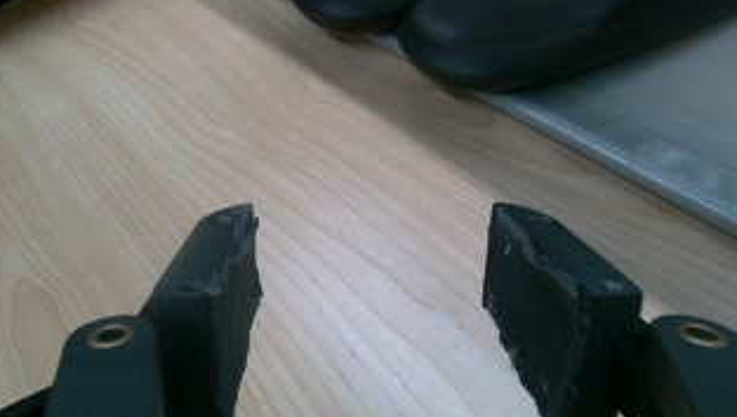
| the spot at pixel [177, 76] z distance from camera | 0.32 m |
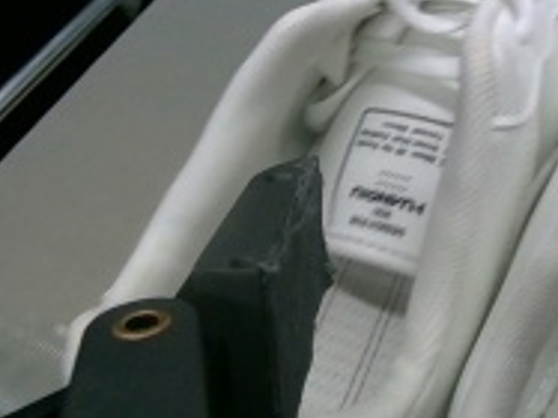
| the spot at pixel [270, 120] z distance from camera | 0.17 m |
